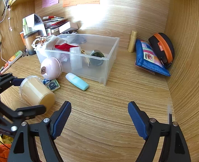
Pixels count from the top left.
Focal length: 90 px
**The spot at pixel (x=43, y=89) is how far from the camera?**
14.1 cm

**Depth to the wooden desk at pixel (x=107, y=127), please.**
14.4 cm

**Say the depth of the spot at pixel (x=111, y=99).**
19.0 cm

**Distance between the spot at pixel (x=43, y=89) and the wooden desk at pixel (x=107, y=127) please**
14.1 cm

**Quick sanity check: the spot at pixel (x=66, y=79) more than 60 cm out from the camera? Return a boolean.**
false

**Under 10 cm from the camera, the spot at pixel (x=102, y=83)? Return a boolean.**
false

